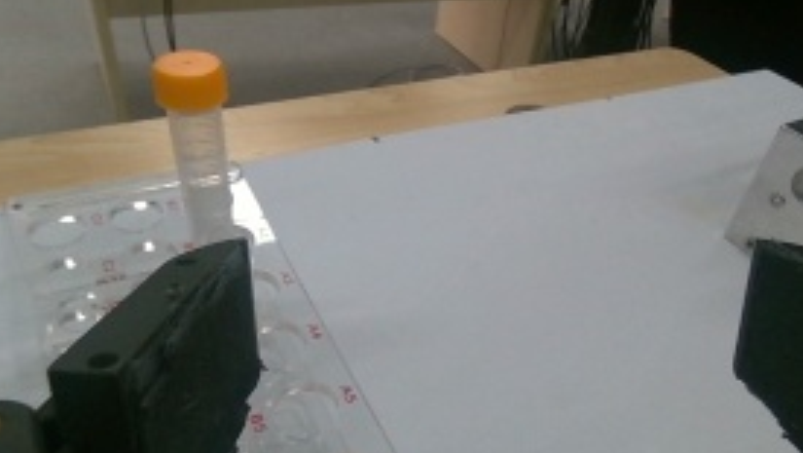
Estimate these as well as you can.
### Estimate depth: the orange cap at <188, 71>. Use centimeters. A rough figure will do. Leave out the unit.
18

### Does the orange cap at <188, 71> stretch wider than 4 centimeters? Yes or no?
No

